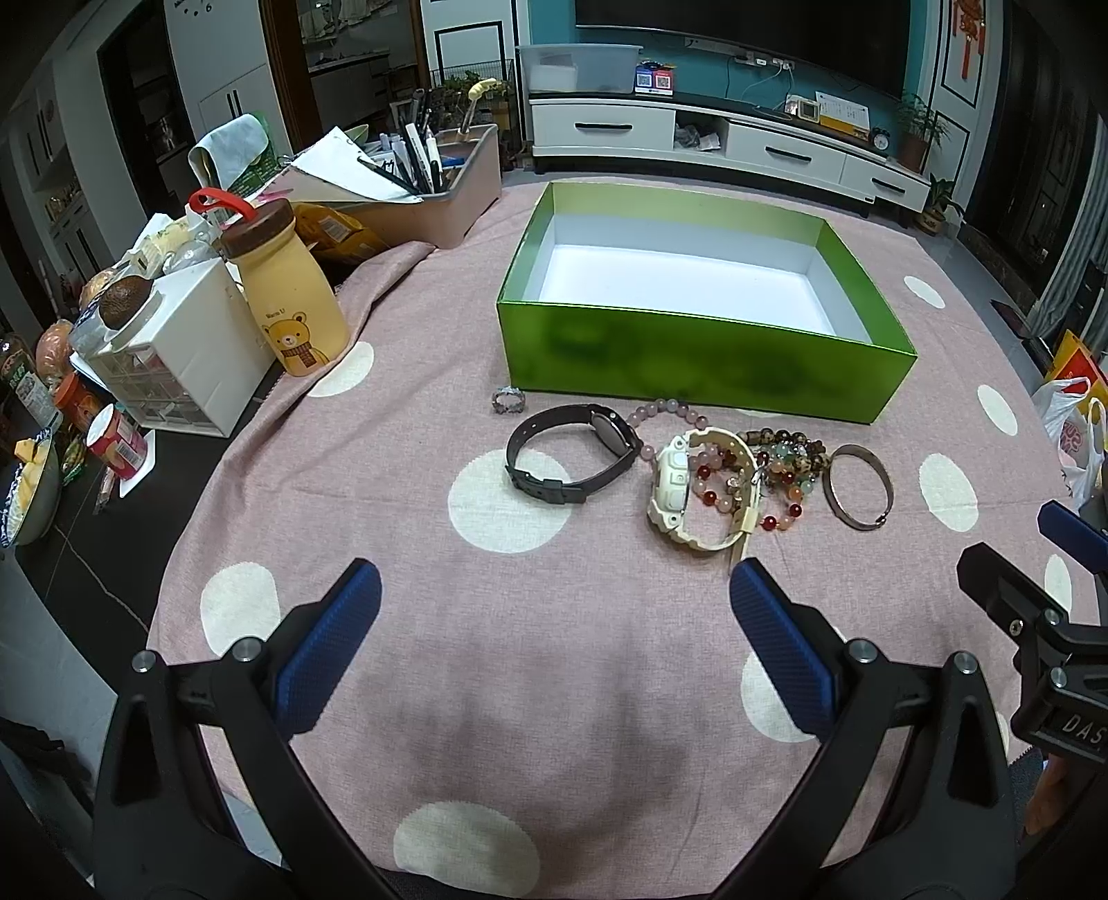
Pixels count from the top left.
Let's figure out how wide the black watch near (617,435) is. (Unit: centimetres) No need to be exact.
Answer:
7 centimetres
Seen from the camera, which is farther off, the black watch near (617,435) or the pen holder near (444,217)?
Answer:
the pen holder
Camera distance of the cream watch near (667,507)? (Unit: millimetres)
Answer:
200 millimetres
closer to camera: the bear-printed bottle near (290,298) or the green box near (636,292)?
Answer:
the bear-printed bottle
